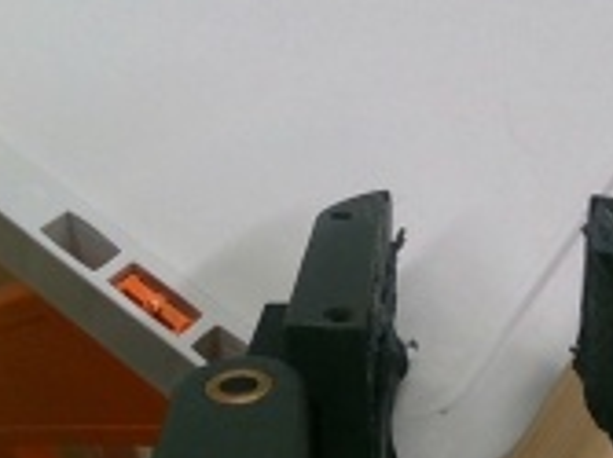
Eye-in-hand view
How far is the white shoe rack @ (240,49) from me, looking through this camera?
approx. 14.7 centimeters
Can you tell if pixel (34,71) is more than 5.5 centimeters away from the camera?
yep
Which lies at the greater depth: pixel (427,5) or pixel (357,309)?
pixel (427,5)
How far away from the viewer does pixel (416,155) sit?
approx. 13.7 centimeters
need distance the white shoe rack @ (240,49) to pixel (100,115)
approx. 3.0 centimeters
